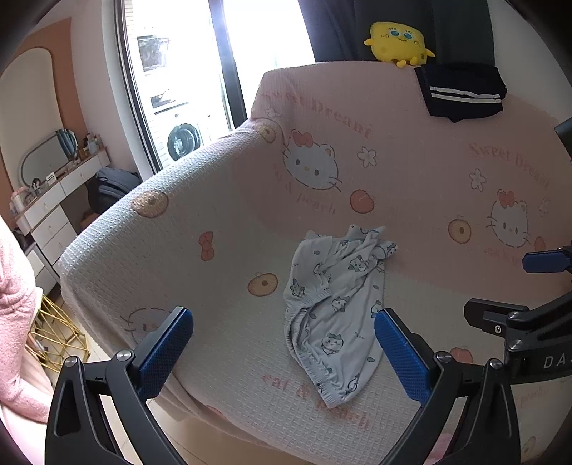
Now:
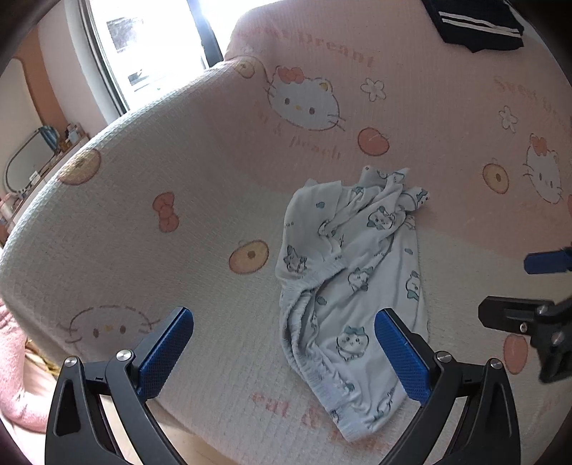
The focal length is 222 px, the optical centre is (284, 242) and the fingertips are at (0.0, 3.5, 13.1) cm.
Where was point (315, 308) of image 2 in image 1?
[308, 320]
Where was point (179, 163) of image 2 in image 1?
[218, 211]
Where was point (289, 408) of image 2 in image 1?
[288, 384]
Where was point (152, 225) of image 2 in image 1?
[196, 254]
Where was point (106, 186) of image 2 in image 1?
[170, 222]
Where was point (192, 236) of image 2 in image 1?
[223, 266]
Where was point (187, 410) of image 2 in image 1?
[213, 389]
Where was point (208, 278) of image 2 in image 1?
[232, 296]
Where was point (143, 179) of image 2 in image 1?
[194, 221]
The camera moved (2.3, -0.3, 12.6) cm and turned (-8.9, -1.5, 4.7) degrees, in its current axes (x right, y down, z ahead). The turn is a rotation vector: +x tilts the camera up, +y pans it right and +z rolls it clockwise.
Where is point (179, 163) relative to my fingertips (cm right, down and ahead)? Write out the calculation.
Same point in image 1: (218, 211)
Lens distortion: too large to triangulate
Depth ≈ 25.7 cm
Right of the camera ≈ -14.0 cm
Down from the camera ≈ -10.5 cm
Offset = (right, down, depth) - fingertips = (-14.0, -10.5, 25.7) - (0.0, 3.5, 13.1) = (-14.0, -14.0, 12.6) cm
Would the fingertips close on that exact spot? no
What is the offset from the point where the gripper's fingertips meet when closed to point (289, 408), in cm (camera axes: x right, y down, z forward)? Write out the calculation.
Same point in image 1: (288, 384)
Lens distortion: too large to triangulate
Depth ≈ 17.0 cm
Right of the camera ≈ 0.5 cm
Down from the camera ≈ 16.0 cm
Offset = (right, down, depth) - fingertips = (0.5, 16.0, 17.0) - (0.0, 3.5, 13.1) = (0.5, 12.5, 3.9) cm
Would the fingertips close on that exact spot? no
